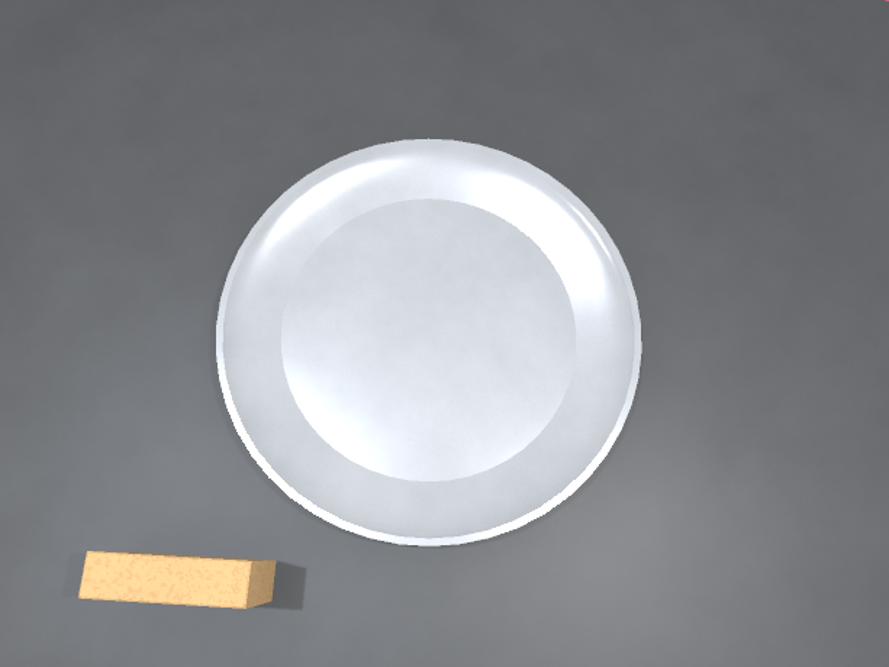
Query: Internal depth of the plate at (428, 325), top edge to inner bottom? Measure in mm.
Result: 12
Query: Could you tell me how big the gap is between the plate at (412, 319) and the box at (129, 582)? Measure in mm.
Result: 30
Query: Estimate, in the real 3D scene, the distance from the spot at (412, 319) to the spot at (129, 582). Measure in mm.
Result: 189
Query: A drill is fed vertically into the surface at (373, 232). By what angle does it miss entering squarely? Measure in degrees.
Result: 0
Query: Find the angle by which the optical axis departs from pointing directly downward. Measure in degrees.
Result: 17
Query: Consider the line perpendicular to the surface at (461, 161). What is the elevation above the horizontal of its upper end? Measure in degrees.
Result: 64
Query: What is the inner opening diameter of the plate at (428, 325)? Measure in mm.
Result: 220
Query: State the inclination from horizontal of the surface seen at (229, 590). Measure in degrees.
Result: 0
